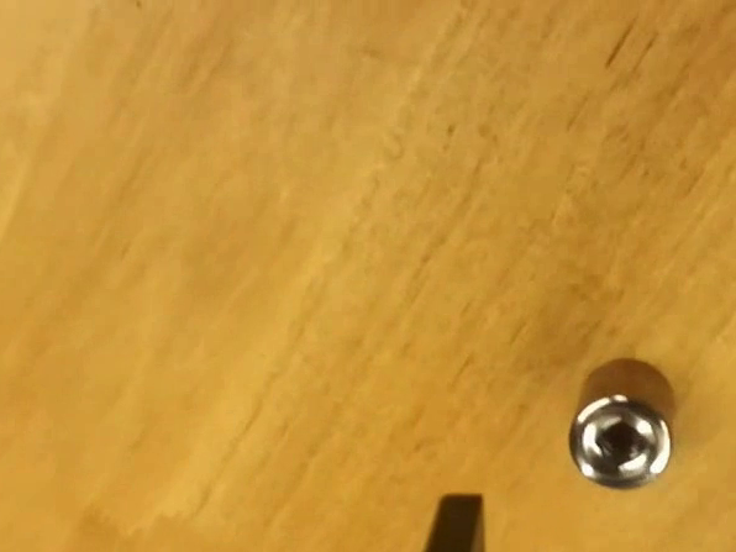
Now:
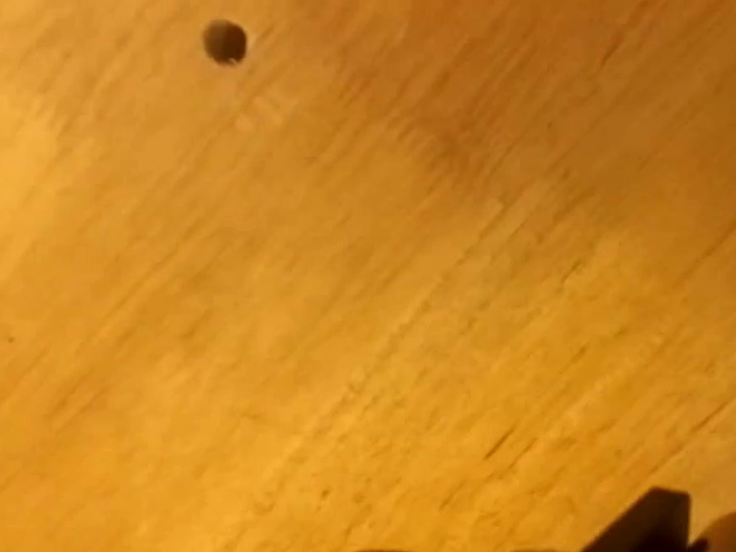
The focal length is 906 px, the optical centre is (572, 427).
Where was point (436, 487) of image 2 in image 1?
[561, 105]
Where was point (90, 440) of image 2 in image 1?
[224, 103]
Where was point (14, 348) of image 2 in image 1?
[142, 14]
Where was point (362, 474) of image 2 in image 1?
[485, 102]
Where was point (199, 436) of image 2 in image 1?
[324, 83]
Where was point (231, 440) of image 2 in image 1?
[354, 82]
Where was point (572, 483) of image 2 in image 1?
[701, 79]
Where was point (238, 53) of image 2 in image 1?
out of view
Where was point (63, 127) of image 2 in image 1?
out of view
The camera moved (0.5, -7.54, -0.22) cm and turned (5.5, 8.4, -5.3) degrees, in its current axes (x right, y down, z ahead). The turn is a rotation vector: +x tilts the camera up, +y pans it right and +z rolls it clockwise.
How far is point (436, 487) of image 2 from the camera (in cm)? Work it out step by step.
Match in image 1: (561, 105)
Lens distortion: small
Corrected for the turn = (561, 105) rotated by (-5.5, -8.4, 5.3) degrees = (455, 192)
Disparity in y = 192 − 487 = -295 px
Pixels from centre = 192 − 427 = -235 px
Depth = (focal length × move down − pixels from centre × move ahead) ÷ disparity = (906 × (-7.54) − (-235) × (-0.22)) ÷ (-295) = (-6831.24 − 51.7) ÷ (-295) = -6882.94 ÷ (-295) = 23.3 cm
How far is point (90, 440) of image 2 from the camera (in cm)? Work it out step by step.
Match in image 1: (224, 103)
Lens distortion: small
Corrected for the turn = (224, 103) rotated by (-5.5, -8.4, 5.3) degrees = (105, 142)
Disparity in y = 142 − 440 = -298 px
Pixels from centre = 142 − 427 = -285 px
Depth = (focal length × move down − pixels from centre × move ahead) ÷ disparity = (906 × (-7.54) − (-285) × (-0.22)) ÷ (-298) = (-6831.24 − 62.7) ÷ (-298) = -6893.94 ÷ (-298) = 23.1 cm
